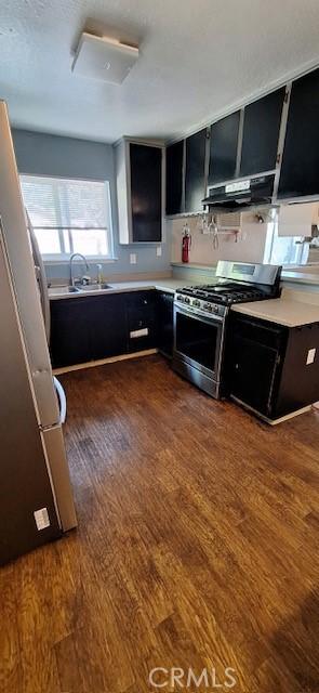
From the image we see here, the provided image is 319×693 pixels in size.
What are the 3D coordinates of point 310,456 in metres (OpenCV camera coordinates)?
(1.02, 0.74, 1.95)

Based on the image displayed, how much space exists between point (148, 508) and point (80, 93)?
2841 mm

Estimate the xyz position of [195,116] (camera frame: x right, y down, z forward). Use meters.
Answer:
(0.32, -2.06, 2.59)

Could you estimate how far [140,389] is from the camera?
2838 mm

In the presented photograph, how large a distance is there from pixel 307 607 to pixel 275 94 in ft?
9.77

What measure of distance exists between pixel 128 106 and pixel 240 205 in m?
1.24

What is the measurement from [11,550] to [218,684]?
0.92 metres

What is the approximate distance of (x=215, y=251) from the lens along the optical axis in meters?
3.90

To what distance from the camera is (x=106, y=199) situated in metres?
3.46

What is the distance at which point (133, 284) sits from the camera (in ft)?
11.5

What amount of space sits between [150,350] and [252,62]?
2695 millimetres

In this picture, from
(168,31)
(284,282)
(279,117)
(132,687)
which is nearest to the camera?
(132,687)

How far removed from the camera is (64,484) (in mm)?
1310

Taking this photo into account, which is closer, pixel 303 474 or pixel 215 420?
pixel 303 474

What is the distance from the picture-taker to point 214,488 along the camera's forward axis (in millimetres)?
1688

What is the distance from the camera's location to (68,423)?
2.31 m

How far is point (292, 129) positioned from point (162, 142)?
173 centimetres

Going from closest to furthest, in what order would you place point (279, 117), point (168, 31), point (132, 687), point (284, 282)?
1. point (132, 687)
2. point (168, 31)
3. point (279, 117)
4. point (284, 282)

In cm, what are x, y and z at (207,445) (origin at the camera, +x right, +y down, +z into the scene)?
(34, 70, 205)

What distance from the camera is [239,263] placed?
2.83m

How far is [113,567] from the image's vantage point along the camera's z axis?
1280 mm

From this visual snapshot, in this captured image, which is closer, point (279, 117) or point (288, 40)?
point (288, 40)

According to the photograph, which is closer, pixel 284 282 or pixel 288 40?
pixel 288 40
